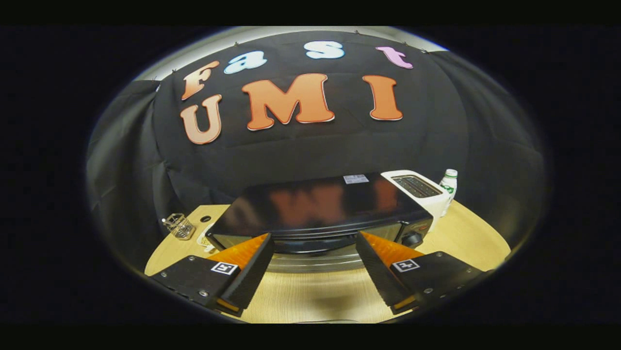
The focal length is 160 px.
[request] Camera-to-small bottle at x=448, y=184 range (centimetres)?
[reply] 36.4 cm.
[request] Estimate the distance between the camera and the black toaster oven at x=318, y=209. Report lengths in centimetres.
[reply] 27.8 cm.
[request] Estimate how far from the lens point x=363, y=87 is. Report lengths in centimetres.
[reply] 60.7 cm.
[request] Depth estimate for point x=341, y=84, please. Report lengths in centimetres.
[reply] 60.6 cm.
